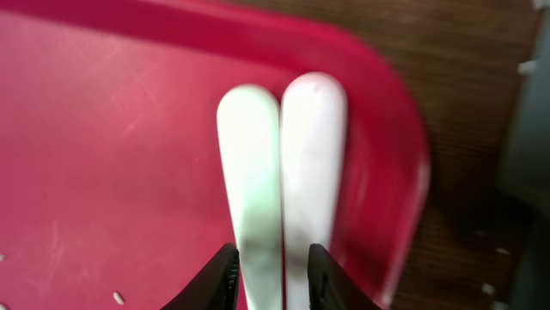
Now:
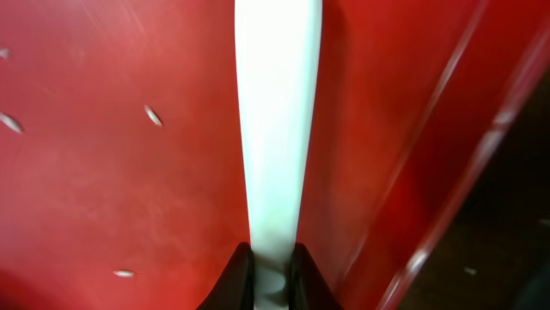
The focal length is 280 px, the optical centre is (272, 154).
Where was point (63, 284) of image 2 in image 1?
out of view
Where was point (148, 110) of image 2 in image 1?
[112, 293]
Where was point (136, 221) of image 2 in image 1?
out of view
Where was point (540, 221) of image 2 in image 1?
out of view
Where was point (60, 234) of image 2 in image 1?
out of view
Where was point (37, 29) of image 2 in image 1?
[27, 242]
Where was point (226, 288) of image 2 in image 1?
on the gripper
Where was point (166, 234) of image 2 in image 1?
out of view
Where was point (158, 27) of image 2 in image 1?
[117, 235]
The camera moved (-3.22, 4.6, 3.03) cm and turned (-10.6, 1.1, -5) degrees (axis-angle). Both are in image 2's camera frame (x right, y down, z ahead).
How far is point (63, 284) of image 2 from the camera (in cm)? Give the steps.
Same point in image 1: out of view, so can't triangulate
Estimated depth ≈ 12.4 cm
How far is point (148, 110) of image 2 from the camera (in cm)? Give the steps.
Same point in image 1: (112, 293)
Lens distortion: small
Without the rotation = (112, 293) rotated by (10.6, -1.1, 5) degrees = (107, 221)
Parallax in y = 221 − 110 = 111 px
Pixels from centre = 221 − 154 = 67 px
Depth = (focal length × move down − pixels from centre × move ahead) / parallax = (280 × 4.6 − 67 × 3.03) / 111 = (1288 − 203.01) / 111 = 1084.99 / 111 = 9.8 cm
